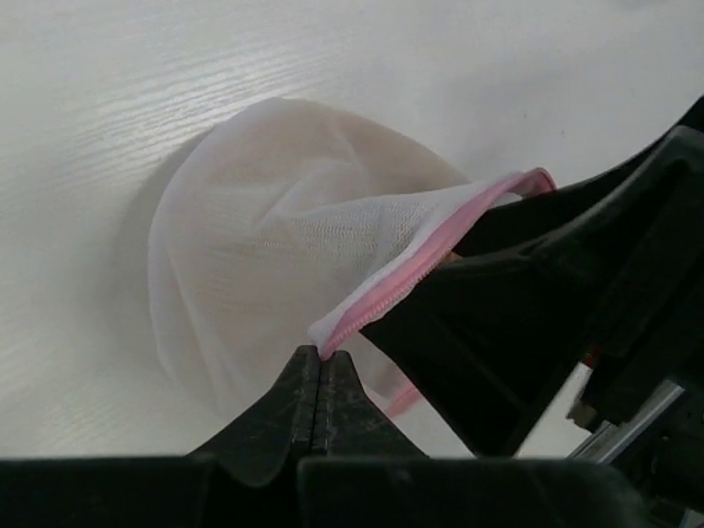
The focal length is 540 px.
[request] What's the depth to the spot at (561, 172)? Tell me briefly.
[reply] From the viewpoint of this photo, the spot at (561, 172) is 40 centimeters away.
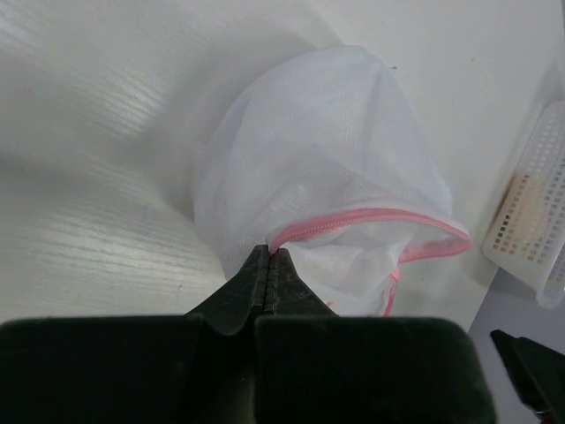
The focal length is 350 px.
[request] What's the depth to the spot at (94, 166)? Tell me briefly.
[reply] From the viewpoint of this photo, the spot at (94, 166) is 17 centimeters away.
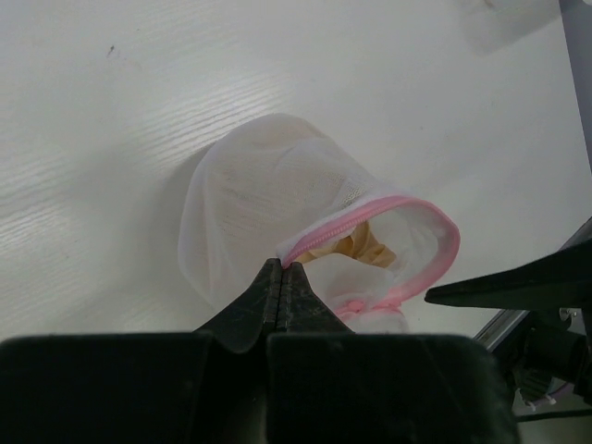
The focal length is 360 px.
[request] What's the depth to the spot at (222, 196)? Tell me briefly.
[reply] From the viewpoint of this photo, the spot at (222, 196) is 27 centimeters away.
